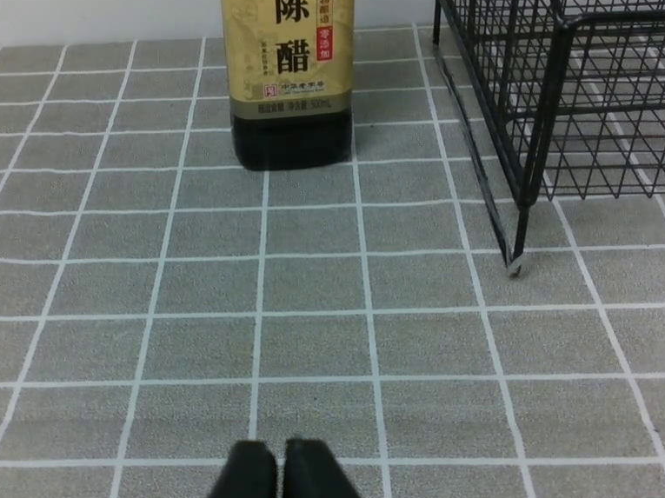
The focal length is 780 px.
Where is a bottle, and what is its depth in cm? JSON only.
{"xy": [287, 16], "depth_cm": 36.1}
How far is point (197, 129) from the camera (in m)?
0.457
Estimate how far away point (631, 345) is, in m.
0.316
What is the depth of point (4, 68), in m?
0.529
